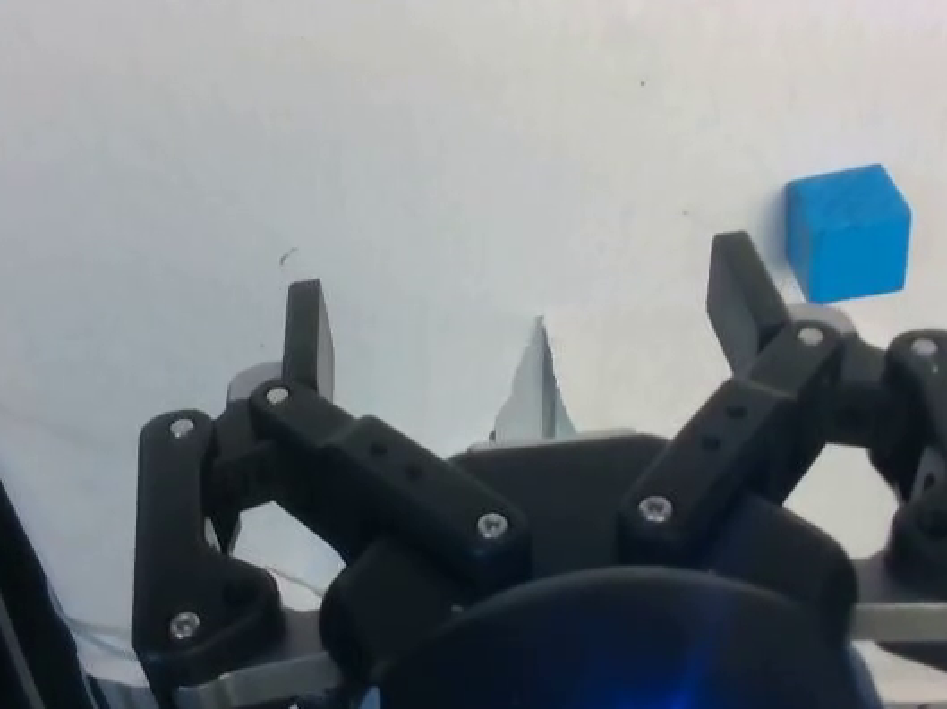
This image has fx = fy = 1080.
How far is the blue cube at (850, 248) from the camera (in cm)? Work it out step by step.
True size: about 6.6 cm
Edges: (839, 172), (858, 296)
Size in pixels = sqrt((858 - 839)^2 + (296 - 172)^2) = 125 px
Depth = focal length * true size / size in pixels = 1080 * 6.6 / 125 = 57.0 cm
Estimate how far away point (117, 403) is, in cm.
71.7
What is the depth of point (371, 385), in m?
0.70
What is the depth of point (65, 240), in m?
0.63
